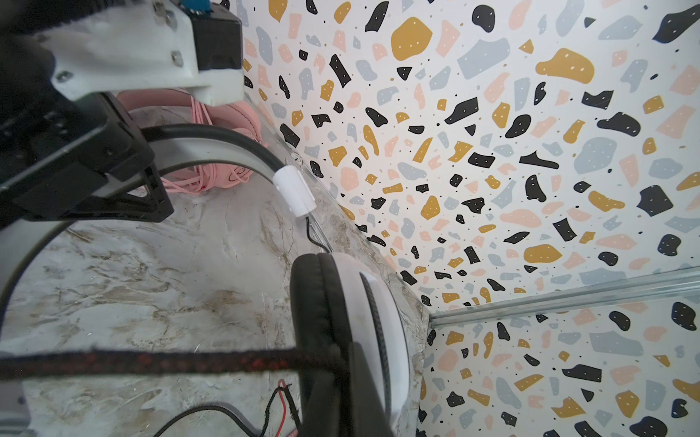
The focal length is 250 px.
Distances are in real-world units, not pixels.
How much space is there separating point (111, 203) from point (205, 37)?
11.6 centimetres

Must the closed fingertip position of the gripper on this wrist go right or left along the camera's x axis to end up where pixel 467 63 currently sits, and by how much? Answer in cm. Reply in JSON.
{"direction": "right", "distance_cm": 20.6}

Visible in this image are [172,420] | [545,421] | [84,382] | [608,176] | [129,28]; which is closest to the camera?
[129,28]

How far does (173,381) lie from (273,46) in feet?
1.82

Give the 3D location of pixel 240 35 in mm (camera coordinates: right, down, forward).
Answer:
(-63, -103, 149)

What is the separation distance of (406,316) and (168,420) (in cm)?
53.3

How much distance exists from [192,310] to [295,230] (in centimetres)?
22.5

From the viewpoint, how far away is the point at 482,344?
2.116 feet

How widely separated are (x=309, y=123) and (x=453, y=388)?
706mm

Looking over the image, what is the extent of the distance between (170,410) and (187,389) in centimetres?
2.3

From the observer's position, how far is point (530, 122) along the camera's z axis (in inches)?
16.59

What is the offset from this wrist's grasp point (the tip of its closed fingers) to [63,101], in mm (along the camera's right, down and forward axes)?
(-121, -97, 13)

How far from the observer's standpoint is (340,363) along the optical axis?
80mm

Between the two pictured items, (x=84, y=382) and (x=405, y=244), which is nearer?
(x=84, y=382)

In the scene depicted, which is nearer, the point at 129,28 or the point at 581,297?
the point at 129,28

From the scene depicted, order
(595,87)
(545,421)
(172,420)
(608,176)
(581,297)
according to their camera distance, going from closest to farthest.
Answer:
(172,420) → (595,87) → (608,176) → (545,421) → (581,297)

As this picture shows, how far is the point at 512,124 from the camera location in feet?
1.42

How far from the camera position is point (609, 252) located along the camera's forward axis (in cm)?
49.3

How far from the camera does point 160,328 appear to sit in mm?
314

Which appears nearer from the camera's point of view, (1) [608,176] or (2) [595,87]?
(2) [595,87]

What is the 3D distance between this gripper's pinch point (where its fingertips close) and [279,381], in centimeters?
36.5

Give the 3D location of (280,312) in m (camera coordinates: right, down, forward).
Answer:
(-0.112, 0.157, 0.429)

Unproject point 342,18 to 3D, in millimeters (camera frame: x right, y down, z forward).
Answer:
(-3, -326, 433)

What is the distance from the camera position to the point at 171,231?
1.184 ft

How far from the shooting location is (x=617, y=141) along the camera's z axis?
396 millimetres

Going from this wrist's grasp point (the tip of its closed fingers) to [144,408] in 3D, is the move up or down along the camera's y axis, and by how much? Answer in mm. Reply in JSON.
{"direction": "down", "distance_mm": 155}

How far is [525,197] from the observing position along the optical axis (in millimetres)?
493
